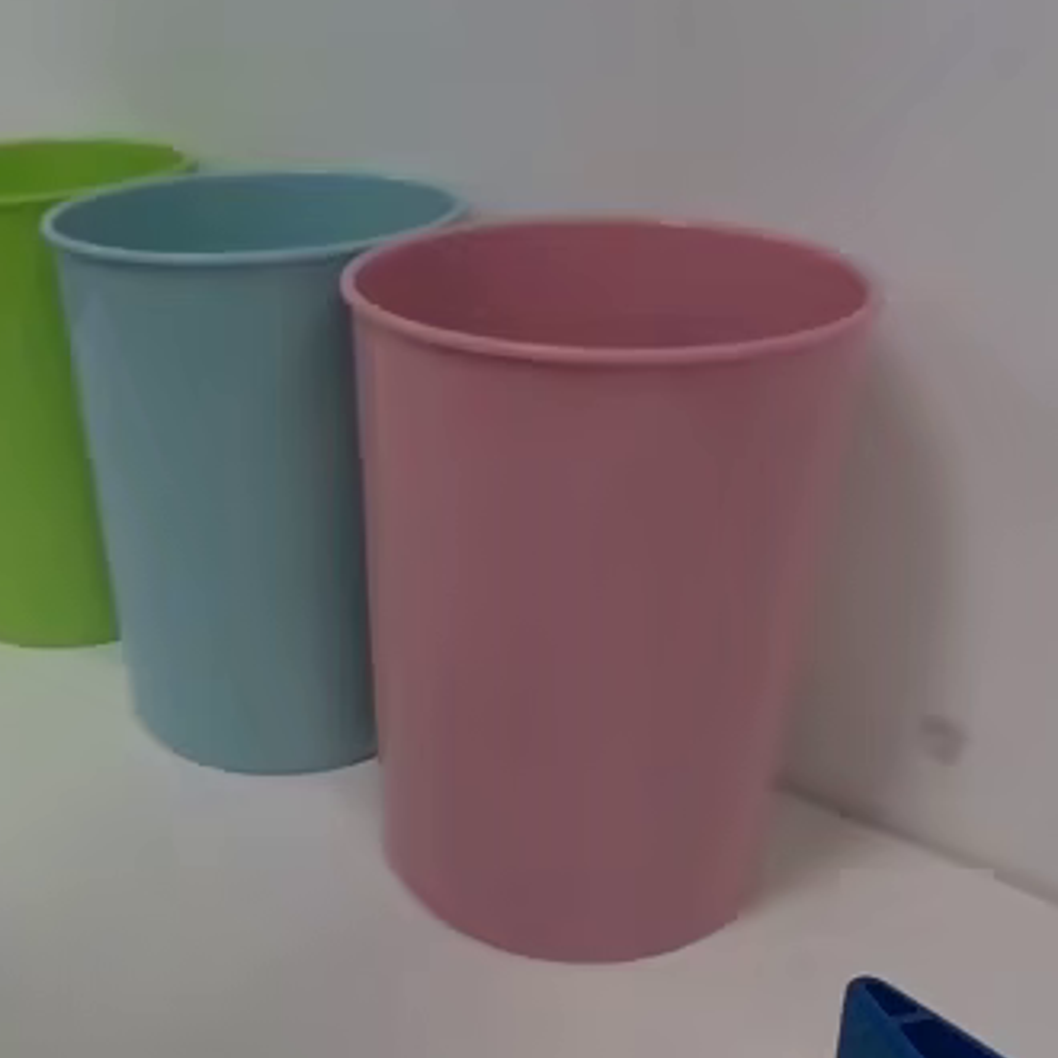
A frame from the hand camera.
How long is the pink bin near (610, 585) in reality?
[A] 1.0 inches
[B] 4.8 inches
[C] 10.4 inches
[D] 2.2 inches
C
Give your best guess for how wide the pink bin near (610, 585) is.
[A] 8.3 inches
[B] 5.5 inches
B
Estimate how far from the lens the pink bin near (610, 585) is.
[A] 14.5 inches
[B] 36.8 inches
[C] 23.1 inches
A
